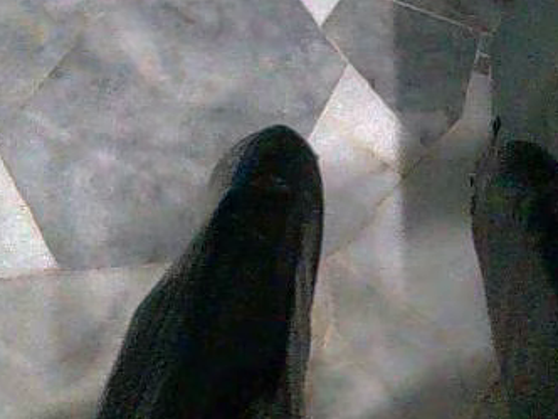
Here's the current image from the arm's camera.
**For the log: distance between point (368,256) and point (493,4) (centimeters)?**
approximately 49.8 centimeters

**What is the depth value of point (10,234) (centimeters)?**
approximately 73.5 centimeters

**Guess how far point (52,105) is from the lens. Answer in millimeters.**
approximately 802 millimeters

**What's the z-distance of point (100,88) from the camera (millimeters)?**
approximately 822 millimeters

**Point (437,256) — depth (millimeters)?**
approximately 841 millimeters

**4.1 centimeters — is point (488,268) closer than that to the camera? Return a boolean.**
false

